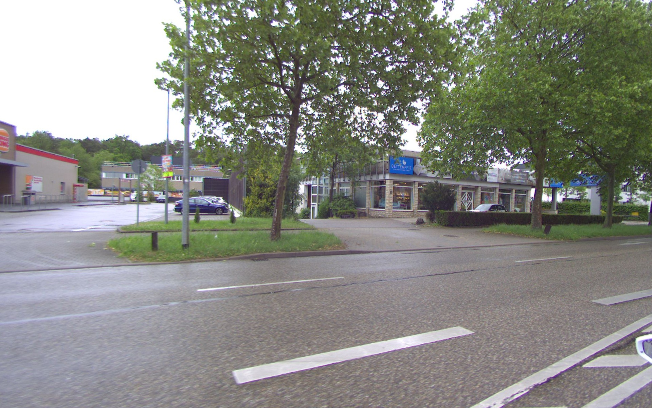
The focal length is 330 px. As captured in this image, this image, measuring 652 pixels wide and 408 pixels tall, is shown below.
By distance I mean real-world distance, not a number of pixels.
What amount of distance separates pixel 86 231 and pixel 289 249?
8456mm

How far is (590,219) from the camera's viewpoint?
2578cm

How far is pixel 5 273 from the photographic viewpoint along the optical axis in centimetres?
699

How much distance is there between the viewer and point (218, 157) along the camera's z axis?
50.1ft

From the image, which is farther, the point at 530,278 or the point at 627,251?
the point at 627,251

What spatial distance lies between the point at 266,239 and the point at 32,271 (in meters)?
5.96

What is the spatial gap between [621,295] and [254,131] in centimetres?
1500

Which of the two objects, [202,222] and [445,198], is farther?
[445,198]

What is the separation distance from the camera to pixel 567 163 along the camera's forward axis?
101ft

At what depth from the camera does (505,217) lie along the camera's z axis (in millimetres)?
24687

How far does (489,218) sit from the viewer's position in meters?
23.9

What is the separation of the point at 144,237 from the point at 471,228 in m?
16.9

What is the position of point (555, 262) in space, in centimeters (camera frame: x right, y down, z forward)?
(629, 150, 925)

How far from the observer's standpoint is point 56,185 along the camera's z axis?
37490mm

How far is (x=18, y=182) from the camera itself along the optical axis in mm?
30439

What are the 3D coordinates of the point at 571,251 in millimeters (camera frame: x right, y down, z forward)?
(8589, 1523, 11821)

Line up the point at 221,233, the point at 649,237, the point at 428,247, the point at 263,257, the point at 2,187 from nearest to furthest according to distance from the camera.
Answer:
the point at 263,257 < the point at 221,233 < the point at 428,247 < the point at 649,237 < the point at 2,187

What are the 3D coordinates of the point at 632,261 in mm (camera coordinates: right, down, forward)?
(8889, 1546, 9791)

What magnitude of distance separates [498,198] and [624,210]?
14.9m

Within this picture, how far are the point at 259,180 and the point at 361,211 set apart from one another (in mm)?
11114

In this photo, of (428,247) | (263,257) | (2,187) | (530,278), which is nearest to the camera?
(530,278)

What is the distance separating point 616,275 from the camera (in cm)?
767

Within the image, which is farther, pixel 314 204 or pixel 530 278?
pixel 314 204
